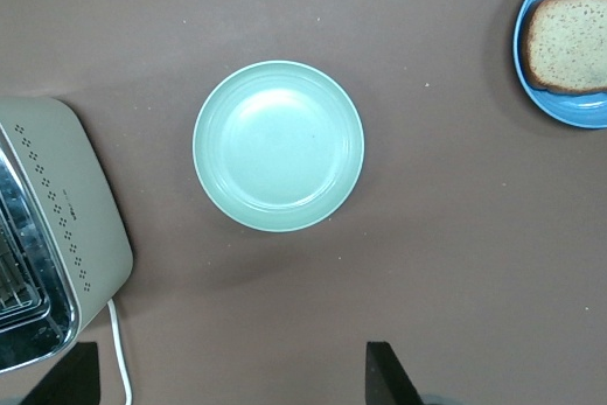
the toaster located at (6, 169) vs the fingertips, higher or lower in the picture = Higher
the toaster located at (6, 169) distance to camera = 15 in
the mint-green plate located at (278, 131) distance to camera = 21 in
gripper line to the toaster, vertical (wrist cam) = Up 2 in
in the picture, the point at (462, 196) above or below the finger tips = Above
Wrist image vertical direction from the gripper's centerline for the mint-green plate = Up
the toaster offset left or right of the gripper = Left 8 in
